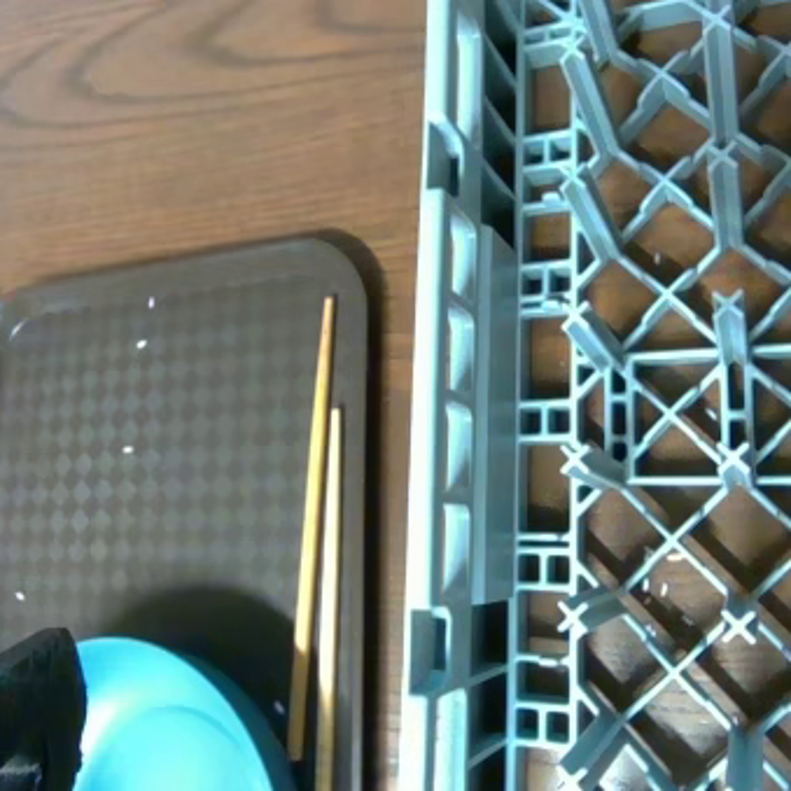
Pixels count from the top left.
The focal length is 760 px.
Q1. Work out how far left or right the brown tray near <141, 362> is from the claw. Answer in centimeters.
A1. About 19.4 cm left.

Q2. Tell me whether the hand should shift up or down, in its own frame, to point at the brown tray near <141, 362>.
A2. Move down.

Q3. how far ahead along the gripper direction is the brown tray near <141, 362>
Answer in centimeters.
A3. Approx. 35.6 cm.

